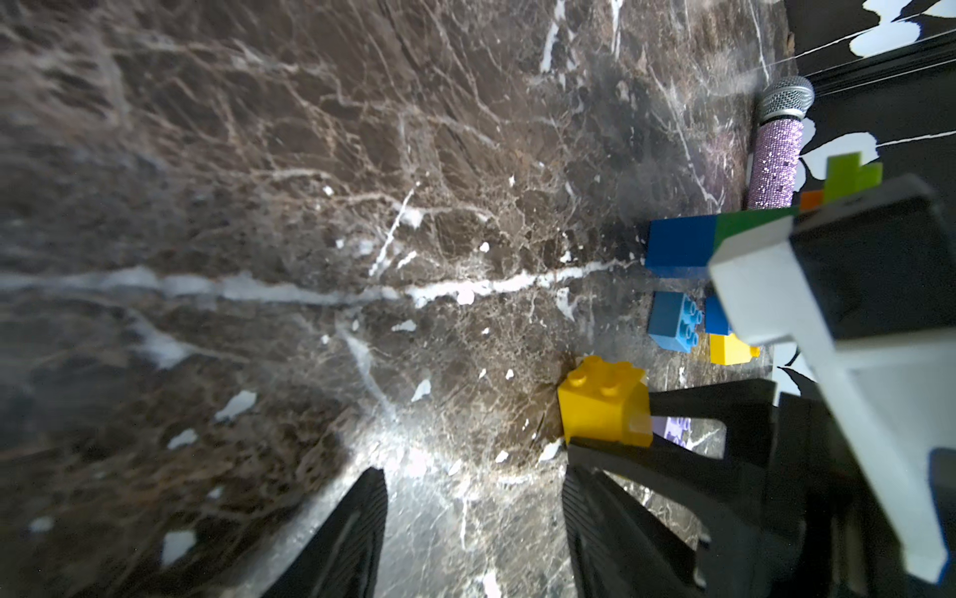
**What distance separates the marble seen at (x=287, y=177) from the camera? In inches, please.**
3.5 in.

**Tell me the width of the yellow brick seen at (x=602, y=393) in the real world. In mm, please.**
43 mm.

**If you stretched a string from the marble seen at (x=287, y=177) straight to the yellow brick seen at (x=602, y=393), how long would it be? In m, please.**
0.147 m.

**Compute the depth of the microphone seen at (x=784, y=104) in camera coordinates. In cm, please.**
38.9 cm.

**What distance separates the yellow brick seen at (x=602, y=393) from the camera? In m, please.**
0.154 m.

